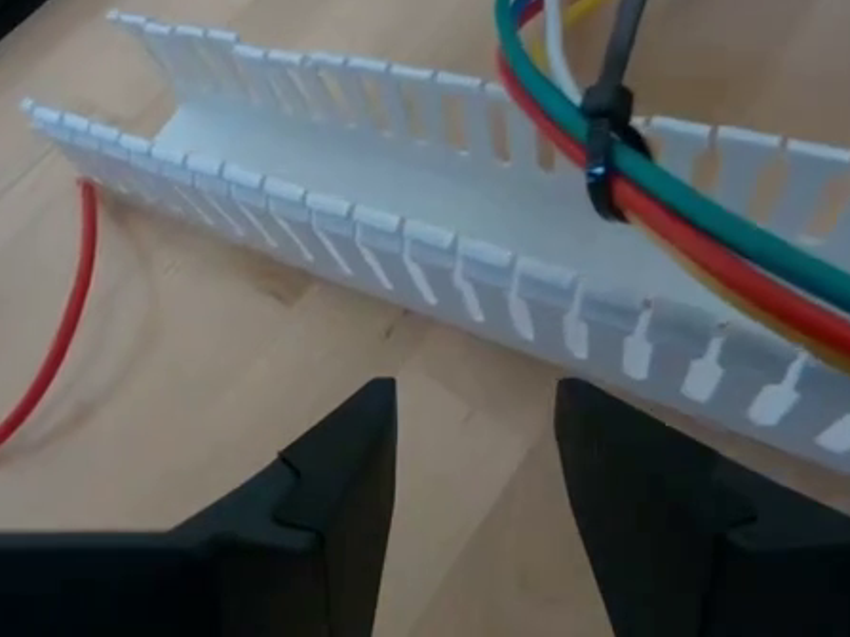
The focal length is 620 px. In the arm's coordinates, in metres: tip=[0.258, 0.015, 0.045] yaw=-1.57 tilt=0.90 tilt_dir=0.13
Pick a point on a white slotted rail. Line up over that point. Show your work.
White slotted rail: pixel (356, 164)
Spot straight below the gripper: (504, 489)
Error right in the image: about -0.044 m
Error up in the image: about 0.113 m
Image right, in the arm's axes = (cos(yaw), sin(yaw)) = (cos(-1.57), sin(-1.57)) = (0.001, -1.000)
Image up, in the arm's axes = (-sin(yaw), cos(yaw)) = (1.000, 0.001)
Move = error right * image right + error up * image up = -0.044 * (0.001, -1.000) + 0.113 * (1.000, 0.001) = (0.113, 0.044) m
New position = tip + move = (0.258, 0.015) + (0.113, 0.044) = (0.371, 0.059) m
Length of the move = sqrt(0.113^2 + 0.044^2) = 0.121 m
Lined up before the move (within 0.02 m)? 0.121 >= 0.02, so no
